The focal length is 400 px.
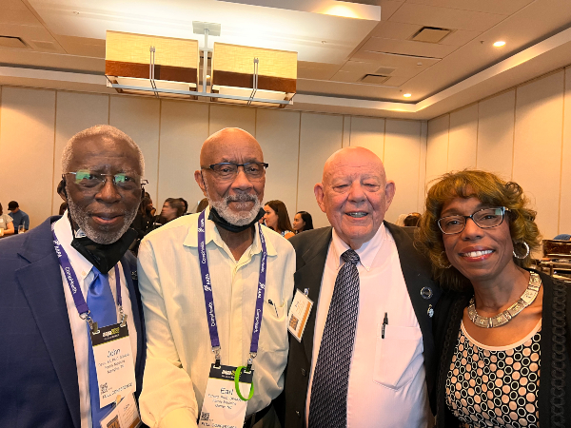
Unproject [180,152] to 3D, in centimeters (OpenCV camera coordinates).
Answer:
(-249, -146, 943)

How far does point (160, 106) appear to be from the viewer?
30.6 feet

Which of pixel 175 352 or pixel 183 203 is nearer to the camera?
pixel 175 352

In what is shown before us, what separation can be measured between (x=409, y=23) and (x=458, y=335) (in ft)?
16.2

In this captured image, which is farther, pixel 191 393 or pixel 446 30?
pixel 446 30

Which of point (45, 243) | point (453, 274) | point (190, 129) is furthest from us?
point (190, 129)

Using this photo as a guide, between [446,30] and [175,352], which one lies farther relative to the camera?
[446,30]

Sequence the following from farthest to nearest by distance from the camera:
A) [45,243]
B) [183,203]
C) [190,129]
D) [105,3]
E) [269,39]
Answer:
[190,129] > [183,203] > [269,39] > [105,3] > [45,243]

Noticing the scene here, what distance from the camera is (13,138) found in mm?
8820

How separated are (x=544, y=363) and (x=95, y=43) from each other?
730 cm

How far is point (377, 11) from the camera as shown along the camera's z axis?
474cm

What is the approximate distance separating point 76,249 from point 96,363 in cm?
44

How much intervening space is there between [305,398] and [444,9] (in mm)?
5094

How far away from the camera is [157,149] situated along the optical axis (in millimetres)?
9352

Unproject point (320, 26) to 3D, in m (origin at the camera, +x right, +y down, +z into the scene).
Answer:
(0.44, -2.37, 5.02)

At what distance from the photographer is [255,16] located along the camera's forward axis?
493cm

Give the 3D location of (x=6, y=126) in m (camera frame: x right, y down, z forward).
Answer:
(-6.16, -1.92, 8.77)

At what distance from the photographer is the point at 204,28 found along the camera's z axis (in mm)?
5316

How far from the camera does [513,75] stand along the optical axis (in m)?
6.84

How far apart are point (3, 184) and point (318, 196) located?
915 cm

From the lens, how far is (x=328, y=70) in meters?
7.46

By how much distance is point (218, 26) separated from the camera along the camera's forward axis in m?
5.25

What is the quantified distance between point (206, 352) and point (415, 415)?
0.97m
